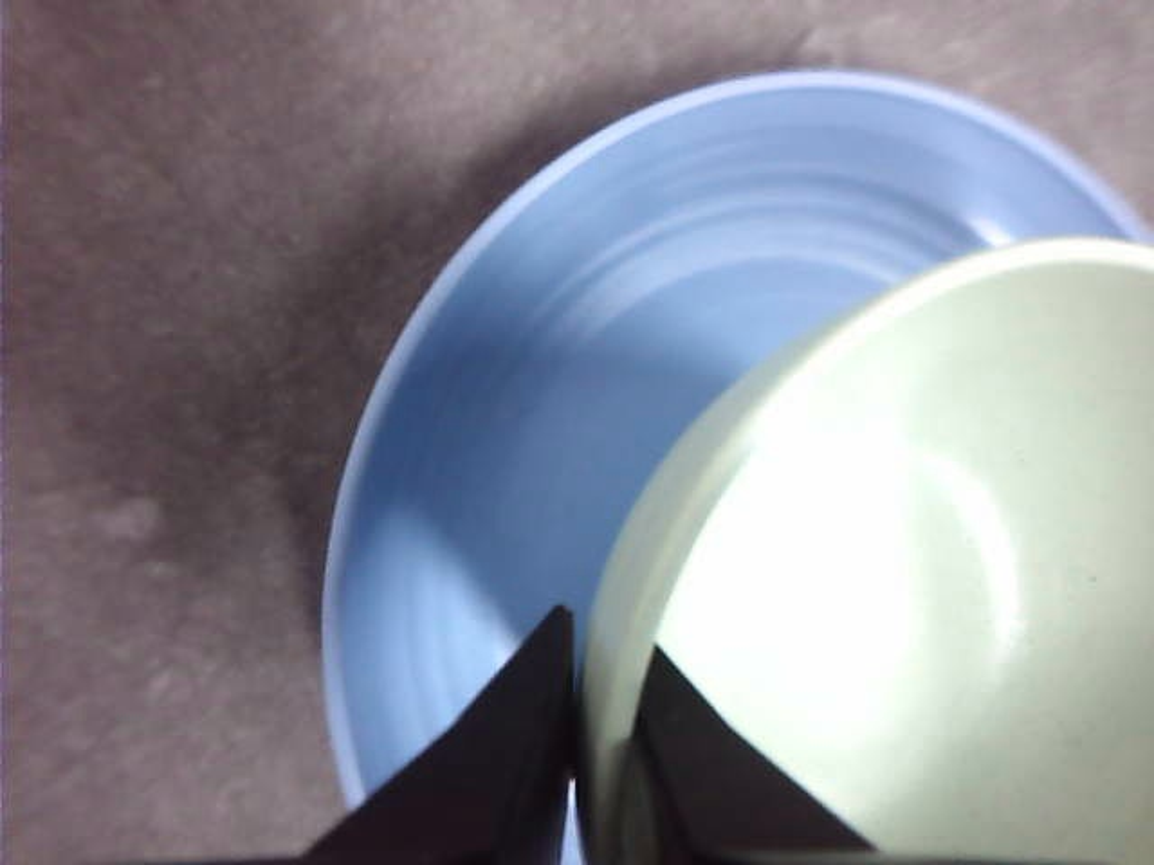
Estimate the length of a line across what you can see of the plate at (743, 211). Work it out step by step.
Actual size: about 15.5 cm
Opposite edges: (327, 576), (974, 103)
Apparent size = sqrt((974 - 327)^2 + (576 - 103)^2) = 801 px
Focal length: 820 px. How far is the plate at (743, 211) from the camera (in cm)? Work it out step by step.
Depth = focal length * actual size / apparent size = 820 * 15.5 / 801 = 15.9 cm
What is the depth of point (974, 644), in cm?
15.8
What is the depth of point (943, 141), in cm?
17.0
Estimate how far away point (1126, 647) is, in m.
0.15
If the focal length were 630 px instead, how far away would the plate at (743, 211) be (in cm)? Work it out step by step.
Depth = focal length * actual size / apparent size = 630 * 15.5 / 801 = 12.2 cm
